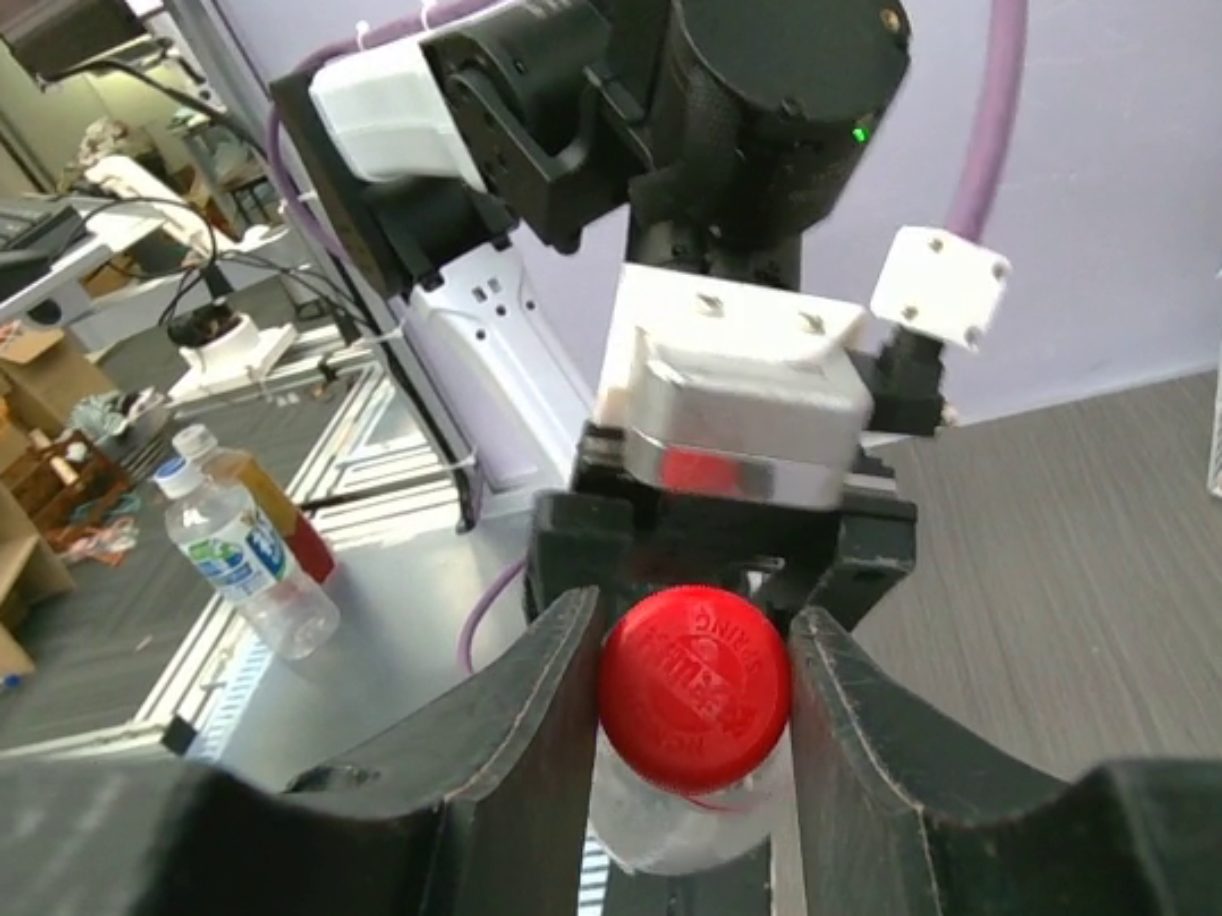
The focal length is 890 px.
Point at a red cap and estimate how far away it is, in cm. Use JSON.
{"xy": [694, 692], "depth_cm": 13.1}
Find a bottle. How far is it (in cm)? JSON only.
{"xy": [216, 522], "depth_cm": 70.5}
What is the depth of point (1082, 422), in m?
0.730
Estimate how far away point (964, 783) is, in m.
0.073
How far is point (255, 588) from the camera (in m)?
0.741
